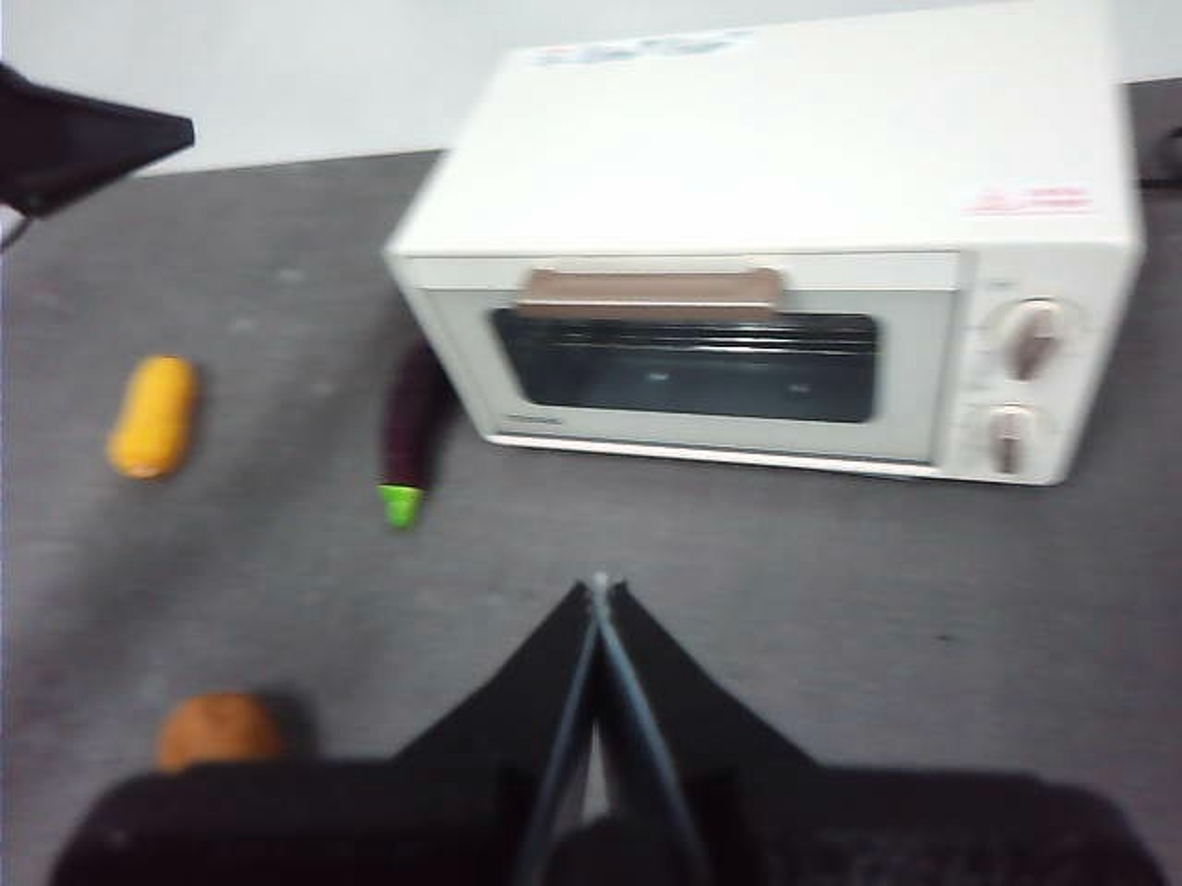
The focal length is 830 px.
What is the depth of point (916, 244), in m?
0.370
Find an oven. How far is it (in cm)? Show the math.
Location: (776, 185)
Endpoints: (388, 243), (1142, 243)
Size in pixels = 1142 - 388 = 754 px
Actual size ≈ 36.0 cm
Distance = focal length × actual size / size in pixels = 830 × 36.0 / 754 = 39.6 cm
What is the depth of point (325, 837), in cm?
5.2
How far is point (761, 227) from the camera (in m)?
0.398
